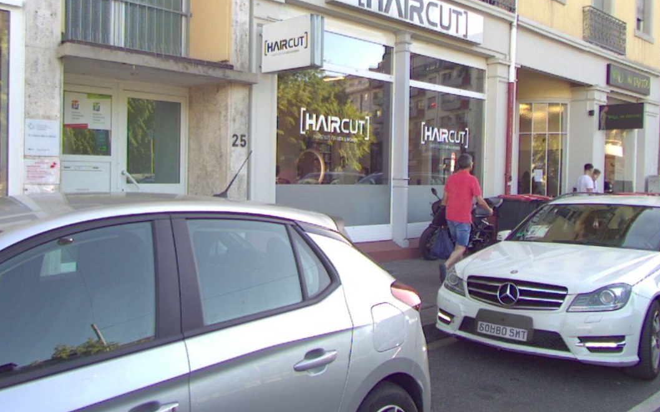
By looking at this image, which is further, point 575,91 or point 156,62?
point 575,91

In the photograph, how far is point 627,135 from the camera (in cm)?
1893

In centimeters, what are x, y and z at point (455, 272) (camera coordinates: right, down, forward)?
(113, 59, 594)

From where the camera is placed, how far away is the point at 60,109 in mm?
5985

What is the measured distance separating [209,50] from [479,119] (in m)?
6.58

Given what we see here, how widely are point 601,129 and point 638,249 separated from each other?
448 inches

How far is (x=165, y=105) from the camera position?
859 centimetres

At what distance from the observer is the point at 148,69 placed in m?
6.94

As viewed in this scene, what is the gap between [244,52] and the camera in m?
7.68

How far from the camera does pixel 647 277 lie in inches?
207

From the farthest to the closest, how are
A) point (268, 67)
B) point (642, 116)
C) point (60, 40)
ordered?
point (642, 116) > point (268, 67) > point (60, 40)

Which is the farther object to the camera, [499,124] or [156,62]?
[499,124]

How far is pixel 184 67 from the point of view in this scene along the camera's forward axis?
269 inches

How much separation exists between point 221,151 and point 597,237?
4.27 metres

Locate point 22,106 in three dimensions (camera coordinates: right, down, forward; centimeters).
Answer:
(-301, -93, 575)

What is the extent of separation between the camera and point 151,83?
771 centimetres

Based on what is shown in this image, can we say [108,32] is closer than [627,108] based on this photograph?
Yes

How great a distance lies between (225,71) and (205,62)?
1.03 ft

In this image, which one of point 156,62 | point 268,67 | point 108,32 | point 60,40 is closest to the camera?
point 60,40

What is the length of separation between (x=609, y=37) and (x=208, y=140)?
40.8 feet

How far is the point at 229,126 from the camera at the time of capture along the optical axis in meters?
7.59

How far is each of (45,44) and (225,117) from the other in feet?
7.93

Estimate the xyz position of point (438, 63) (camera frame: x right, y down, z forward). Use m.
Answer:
(2.25, -2.92, 13.42)
